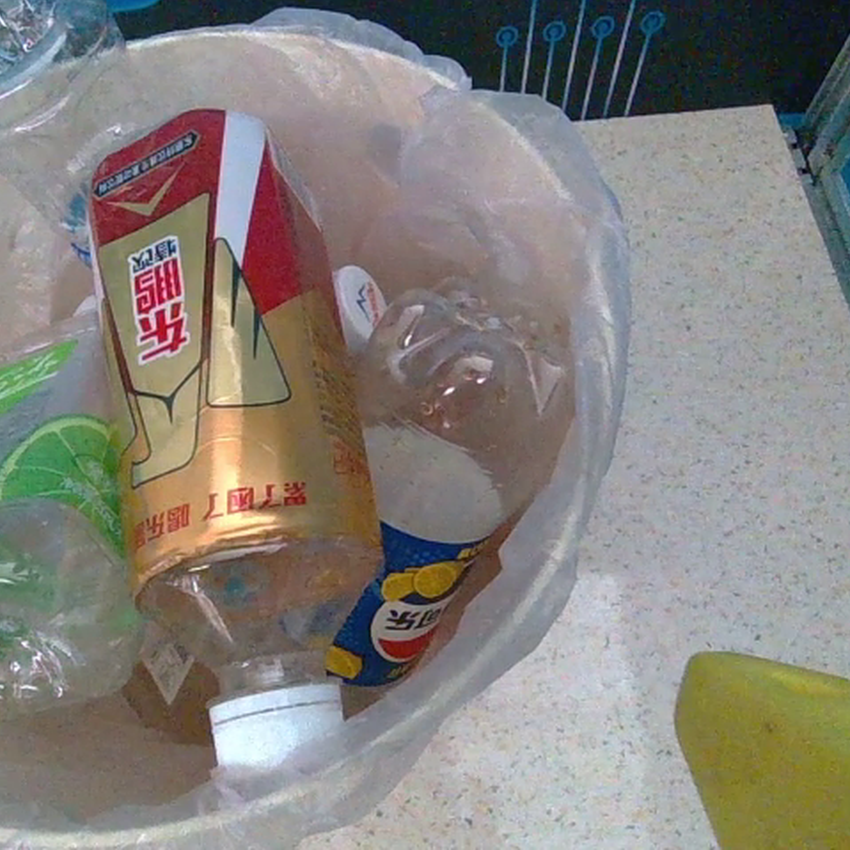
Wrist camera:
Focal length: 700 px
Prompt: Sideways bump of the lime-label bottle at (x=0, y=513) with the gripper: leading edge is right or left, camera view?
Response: Left

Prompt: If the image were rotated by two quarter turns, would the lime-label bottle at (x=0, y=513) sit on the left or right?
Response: Right

